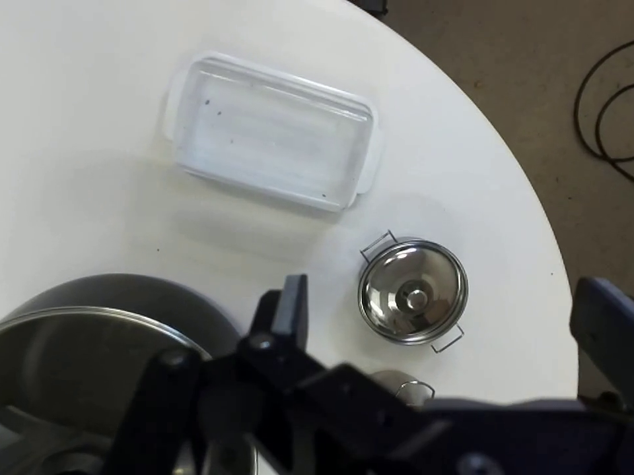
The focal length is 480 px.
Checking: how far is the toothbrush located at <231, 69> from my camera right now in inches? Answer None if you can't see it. None
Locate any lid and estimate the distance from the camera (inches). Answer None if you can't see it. <394, 280>, 17.1 inches
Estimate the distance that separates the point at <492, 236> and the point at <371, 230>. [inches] approx. 4.6 inches
